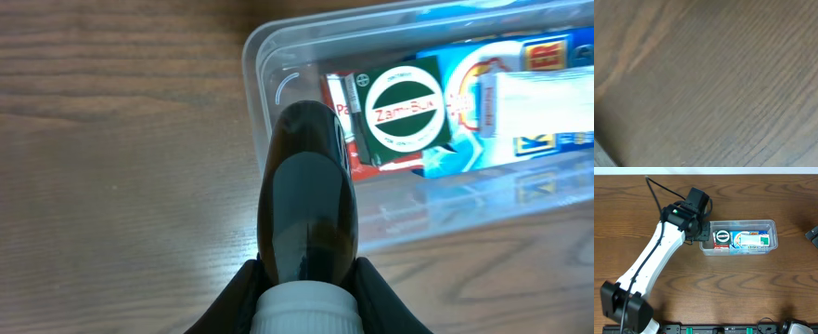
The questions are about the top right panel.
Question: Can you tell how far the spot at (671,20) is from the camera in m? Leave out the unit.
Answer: 0.318

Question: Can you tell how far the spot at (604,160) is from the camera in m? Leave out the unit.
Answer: 0.314

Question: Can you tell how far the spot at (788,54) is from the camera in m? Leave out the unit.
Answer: 0.295

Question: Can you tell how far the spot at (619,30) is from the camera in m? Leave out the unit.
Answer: 0.330

